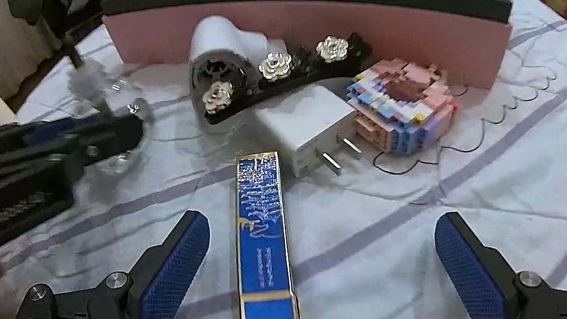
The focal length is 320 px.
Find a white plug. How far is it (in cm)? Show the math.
Pixel: (307, 123)
Endpoints: (271, 149), (354, 118)
Size in the image = sqrt((354 - 271)**2 + (149 - 118)**2) = 89 px
Real size ~ 4.1 cm
Distance = focal length * real size / size in the image = 320 * 4.1 / 89 = 14.7 cm
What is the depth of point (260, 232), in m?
0.113
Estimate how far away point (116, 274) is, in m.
0.068
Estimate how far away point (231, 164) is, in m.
0.150
